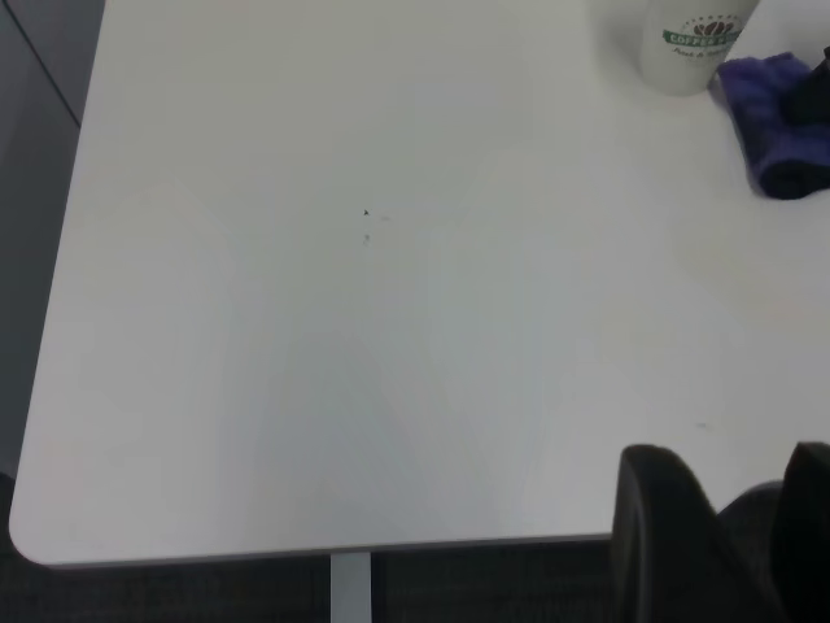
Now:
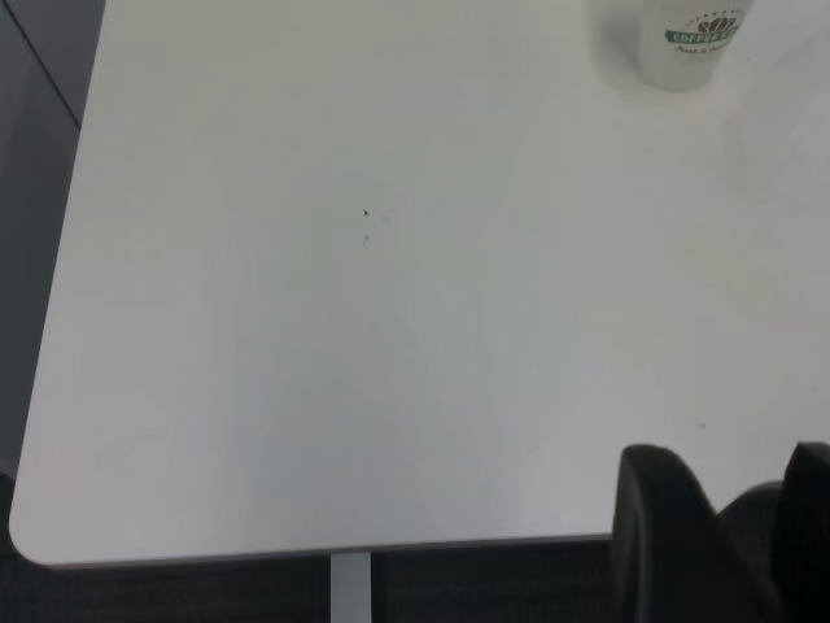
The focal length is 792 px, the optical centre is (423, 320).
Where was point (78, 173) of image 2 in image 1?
[78, 173]
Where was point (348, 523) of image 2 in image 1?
[348, 524]
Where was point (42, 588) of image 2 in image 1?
[41, 587]
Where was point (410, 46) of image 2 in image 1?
[410, 46]
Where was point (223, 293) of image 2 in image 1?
[223, 294]
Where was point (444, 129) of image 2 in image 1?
[444, 129]
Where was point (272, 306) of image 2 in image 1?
[273, 307]
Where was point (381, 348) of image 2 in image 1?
[381, 348]
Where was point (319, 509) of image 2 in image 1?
[319, 509]
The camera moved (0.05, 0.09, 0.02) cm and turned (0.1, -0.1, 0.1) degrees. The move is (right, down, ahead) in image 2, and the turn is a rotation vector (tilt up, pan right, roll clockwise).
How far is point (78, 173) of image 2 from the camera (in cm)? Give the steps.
In image 1: (78, 173)
Lens distortion: small
With the camera's turn undone = (78, 173) rotated by (-0.1, 0.1, -0.1) degrees = (79, 175)
Disparity in y = 175 - 173 = 2 px, too small to triangulate
Depth ~ 56.8 cm
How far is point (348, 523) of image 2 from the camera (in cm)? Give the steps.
In image 1: (348, 524)
Lens distortion: small
With the camera's turn undone = (348, 524) rotated by (-0.1, 0.1, -0.1) degrees = (350, 526)
Disparity in y = 526 - 523 = 3 px, too small to triangulate
Depth ~ 45.0 cm
